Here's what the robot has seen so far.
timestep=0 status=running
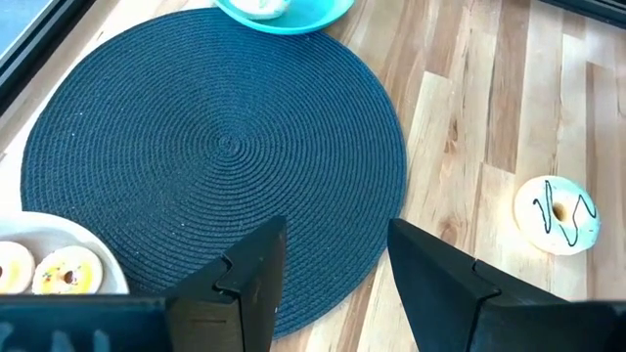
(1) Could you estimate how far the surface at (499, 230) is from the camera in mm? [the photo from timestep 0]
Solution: 341 millimetres
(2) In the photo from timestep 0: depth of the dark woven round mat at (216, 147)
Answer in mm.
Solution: 332 millimetres
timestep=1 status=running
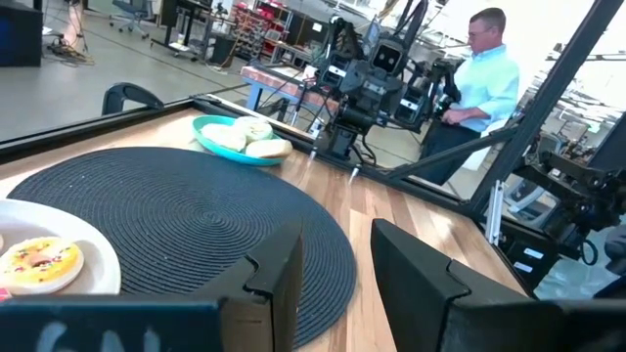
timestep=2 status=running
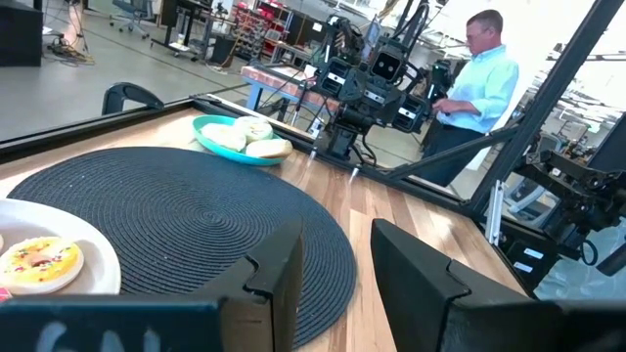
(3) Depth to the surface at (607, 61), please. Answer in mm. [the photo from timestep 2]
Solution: 3076 millimetres
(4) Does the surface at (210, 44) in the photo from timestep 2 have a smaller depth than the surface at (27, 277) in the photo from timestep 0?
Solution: no
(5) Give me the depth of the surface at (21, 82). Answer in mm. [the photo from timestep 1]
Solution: 2199 millimetres
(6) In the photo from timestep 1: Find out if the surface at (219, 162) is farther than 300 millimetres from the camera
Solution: yes
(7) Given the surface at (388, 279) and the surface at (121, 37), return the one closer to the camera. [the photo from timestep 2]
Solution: the surface at (388, 279)
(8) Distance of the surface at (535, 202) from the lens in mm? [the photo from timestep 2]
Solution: 2617 millimetres
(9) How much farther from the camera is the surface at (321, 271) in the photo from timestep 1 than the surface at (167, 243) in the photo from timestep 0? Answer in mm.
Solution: 83 millimetres
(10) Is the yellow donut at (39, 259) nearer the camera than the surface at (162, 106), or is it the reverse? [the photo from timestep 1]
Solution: the yellow donut at (39, 259)
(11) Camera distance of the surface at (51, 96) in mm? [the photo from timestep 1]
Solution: 2152 millimetres
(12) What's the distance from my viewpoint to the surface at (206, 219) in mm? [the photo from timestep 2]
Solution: 385 millimetres
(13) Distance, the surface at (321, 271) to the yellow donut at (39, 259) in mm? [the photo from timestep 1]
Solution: 260 millimetres
